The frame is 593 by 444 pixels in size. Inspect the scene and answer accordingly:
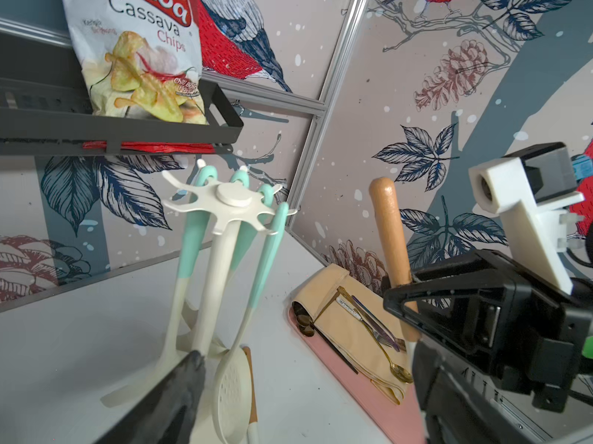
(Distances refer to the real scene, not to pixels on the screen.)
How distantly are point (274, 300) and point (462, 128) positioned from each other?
24.19 inches

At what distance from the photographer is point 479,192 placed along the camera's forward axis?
175 mm

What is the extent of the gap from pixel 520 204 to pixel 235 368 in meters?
0.374

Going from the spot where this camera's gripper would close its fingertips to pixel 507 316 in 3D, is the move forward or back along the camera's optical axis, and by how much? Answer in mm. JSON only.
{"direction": "forward", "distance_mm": 58}

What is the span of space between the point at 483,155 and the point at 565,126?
14.0 centimetres

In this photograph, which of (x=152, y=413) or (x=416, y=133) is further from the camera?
(x=416, y=133)

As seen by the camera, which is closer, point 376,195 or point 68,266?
point 376,195

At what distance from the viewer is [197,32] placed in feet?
1.310

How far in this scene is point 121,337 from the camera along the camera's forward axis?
0.481 meters

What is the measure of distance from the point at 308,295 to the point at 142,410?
0.622m

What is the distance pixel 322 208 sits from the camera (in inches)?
35.53

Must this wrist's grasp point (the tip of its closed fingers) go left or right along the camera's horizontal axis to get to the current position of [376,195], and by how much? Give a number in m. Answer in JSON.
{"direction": "right", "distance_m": 0.058}

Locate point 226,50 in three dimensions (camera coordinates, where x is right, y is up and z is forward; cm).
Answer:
(-14.8, 34.6, 53.8)

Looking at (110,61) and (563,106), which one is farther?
(563,106)

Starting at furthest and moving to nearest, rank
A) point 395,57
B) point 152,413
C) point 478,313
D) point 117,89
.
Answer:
1. point 395,57
2. point 117,89
3. point 478,313
4. point 152,413

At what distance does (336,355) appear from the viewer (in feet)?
1.901

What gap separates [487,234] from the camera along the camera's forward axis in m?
0.588

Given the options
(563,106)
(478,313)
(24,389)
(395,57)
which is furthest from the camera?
(395,57)

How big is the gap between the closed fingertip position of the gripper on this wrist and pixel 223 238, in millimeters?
137

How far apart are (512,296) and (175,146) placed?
0.441 m

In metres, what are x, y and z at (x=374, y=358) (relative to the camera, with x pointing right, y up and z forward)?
(0.190, -0.309, 0.602)

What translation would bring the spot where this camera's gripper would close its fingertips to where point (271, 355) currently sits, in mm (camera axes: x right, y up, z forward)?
(-57, -216, 442)

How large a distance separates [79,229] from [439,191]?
0.830 metres

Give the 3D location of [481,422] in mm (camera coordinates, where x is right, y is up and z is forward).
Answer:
(45, -46, 59)

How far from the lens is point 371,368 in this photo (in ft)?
1.896

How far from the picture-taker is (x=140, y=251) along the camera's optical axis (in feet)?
2.129

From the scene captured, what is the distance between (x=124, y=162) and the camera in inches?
20.86
